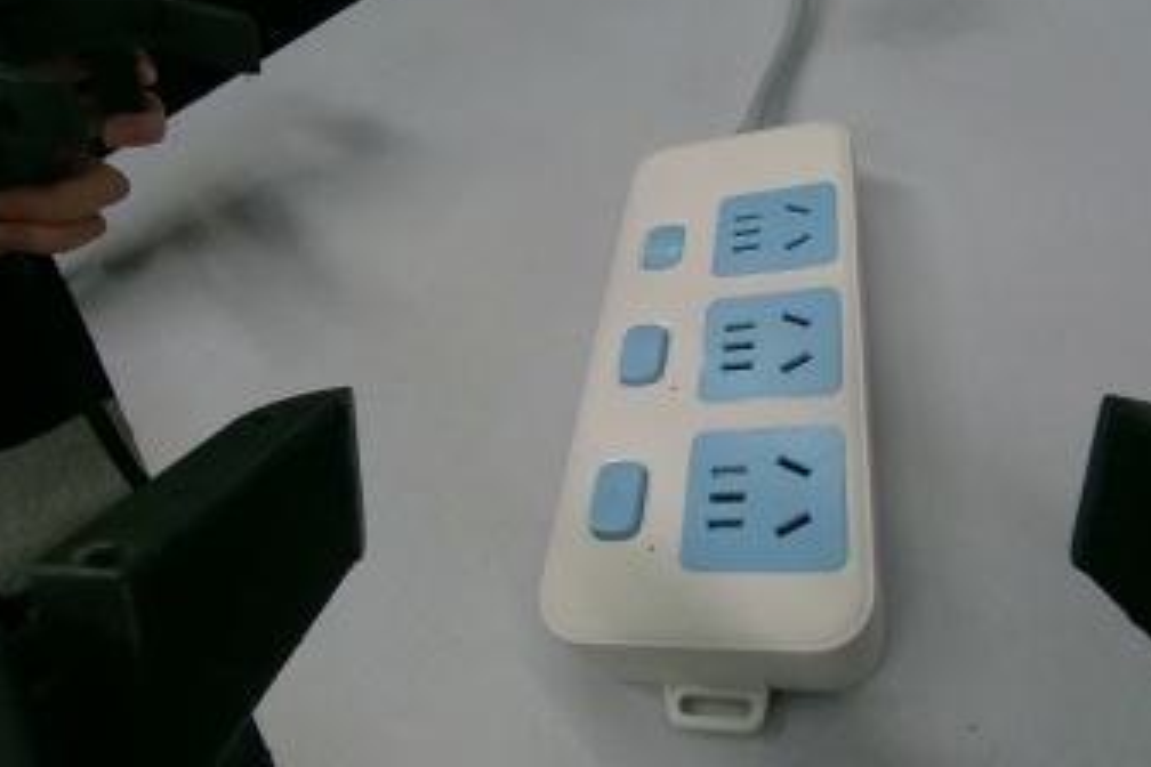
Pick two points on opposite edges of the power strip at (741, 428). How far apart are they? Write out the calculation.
Real span ≈ 7.0 cm
Edges: (574, 438), (868, 421)
Span in pixels = √((868 − 574)² + (438 − 421)²) = 294 px
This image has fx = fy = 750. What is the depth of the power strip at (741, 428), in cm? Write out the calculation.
Depth = focal length × real span / span in pixels = 750 × 7.0 / 294 = 17.9 cm
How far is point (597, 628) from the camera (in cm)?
15.2
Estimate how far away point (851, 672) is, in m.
0.15
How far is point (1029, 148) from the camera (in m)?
0.24
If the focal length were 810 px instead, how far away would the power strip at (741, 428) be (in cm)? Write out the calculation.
Depth = focal length × real span / span in pixels = 810 × 7.0 / 294 = 19.3 cm
